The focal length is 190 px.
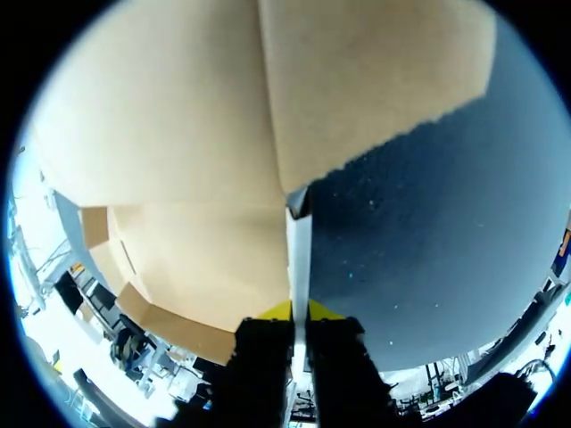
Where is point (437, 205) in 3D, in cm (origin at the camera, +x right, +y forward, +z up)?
(7.6, 8.1, 1.3)

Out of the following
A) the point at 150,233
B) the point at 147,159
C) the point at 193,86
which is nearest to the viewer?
the point at 193,86

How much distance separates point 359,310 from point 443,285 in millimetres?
70

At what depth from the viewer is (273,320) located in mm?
75

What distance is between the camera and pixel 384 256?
99 mm

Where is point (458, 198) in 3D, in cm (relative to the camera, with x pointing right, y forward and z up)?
(9.1, 7.7, 1.7)

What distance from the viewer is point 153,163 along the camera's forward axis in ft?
0.28

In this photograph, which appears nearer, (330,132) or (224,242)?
(330,132)

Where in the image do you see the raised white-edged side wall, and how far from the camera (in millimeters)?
(300, 240), 66 millimeters

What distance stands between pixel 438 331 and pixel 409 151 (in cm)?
18.0

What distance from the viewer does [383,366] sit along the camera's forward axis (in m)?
0.17

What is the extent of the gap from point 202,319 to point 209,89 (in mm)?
190

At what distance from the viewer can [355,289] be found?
11.3cm

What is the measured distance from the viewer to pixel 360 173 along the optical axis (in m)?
0.08

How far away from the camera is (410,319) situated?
12.3cm

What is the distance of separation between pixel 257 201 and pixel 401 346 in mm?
194

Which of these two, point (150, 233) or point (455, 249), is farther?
point (150, 233)

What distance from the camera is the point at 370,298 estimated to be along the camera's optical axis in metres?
0.12
